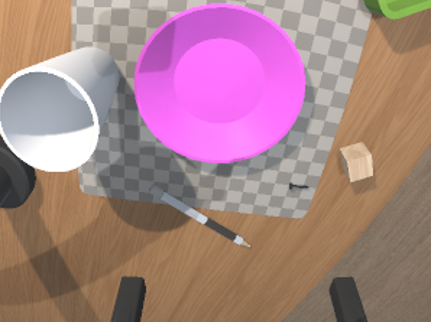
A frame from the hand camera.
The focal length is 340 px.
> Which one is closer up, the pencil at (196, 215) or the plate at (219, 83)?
plate
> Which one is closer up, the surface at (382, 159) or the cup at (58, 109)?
cup at (58, 109)
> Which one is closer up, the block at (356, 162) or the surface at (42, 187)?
block at (356, 162)
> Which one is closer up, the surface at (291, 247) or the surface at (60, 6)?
surface at (60, 6)
